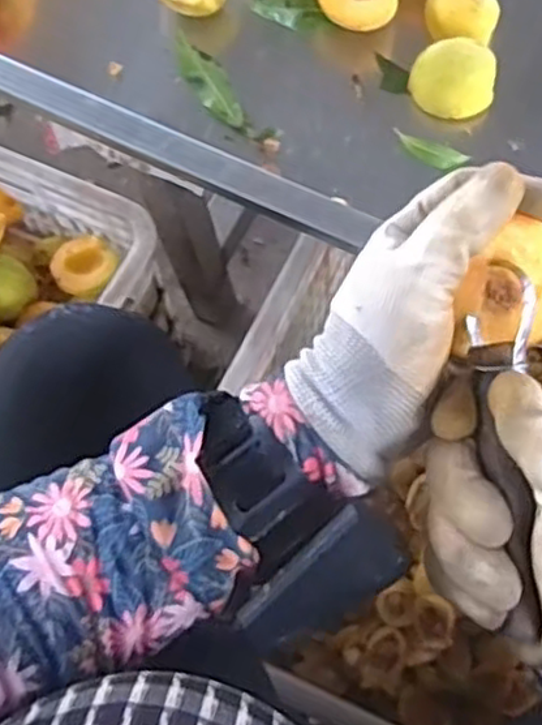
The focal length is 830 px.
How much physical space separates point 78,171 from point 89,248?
1.051 ft

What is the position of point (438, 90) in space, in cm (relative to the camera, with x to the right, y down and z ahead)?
(11.6, -18.9, 55.4)

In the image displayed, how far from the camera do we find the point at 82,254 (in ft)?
2.48

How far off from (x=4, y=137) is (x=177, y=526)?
86.2 centimetres

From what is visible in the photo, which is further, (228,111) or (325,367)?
(228,111)

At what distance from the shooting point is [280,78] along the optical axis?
1.952ft

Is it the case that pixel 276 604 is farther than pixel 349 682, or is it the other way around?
pixel 349 682

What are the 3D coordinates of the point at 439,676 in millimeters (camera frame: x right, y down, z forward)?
(124, 227, 616)

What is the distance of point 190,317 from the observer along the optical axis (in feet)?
3.06

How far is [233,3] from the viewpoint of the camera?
24.47 inches

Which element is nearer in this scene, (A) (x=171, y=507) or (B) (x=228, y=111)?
(A) (x=171, y=507)

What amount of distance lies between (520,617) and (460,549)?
0.03 meters

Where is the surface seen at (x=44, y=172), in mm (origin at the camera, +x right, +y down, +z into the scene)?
(-191, -163, 716)

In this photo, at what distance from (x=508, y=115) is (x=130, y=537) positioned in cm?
39.9

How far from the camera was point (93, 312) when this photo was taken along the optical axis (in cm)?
50.6

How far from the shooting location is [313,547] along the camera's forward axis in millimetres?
336

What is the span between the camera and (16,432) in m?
0.50

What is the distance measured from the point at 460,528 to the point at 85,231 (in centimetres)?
54.1

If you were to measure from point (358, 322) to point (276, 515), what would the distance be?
86mm

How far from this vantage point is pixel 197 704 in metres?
0.30

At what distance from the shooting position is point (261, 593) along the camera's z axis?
0.34 m
